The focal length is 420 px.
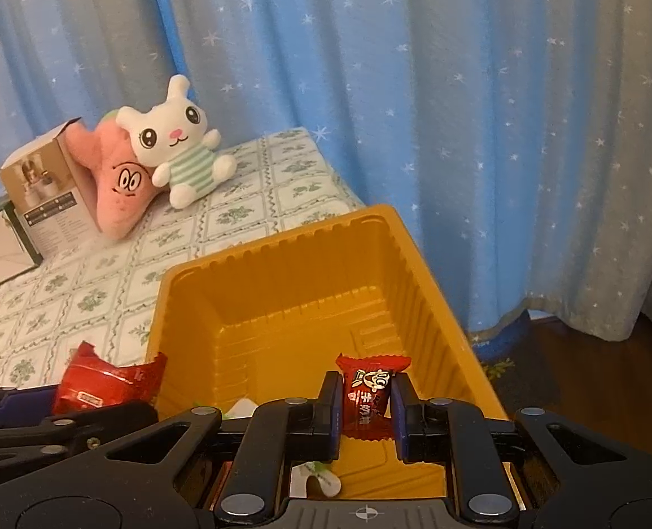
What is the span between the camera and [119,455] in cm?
7.0

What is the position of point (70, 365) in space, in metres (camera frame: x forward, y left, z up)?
(0.167, 0.120, -0.045)

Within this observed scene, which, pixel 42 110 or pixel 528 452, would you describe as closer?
pixel 528 452

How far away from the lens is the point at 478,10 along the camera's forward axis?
2.060 ft

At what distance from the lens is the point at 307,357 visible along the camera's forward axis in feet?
1.113

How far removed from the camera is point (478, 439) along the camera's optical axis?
0.074 m

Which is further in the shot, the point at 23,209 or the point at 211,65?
the point at 211,65

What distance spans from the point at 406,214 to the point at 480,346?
19.40 inches

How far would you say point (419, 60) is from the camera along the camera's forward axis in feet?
2.386

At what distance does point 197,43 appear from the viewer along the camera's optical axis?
0.667 meters

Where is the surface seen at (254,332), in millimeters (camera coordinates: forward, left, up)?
(375, 64, -61)

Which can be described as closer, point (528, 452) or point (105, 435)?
point (528, 452)

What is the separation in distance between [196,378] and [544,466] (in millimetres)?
298

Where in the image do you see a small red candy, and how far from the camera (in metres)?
(370, 393), 0.131 metres

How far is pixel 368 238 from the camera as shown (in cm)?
36.7

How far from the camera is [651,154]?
2.318 ft

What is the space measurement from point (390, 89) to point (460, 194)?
10.61 inches

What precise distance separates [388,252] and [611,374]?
104.9 cm
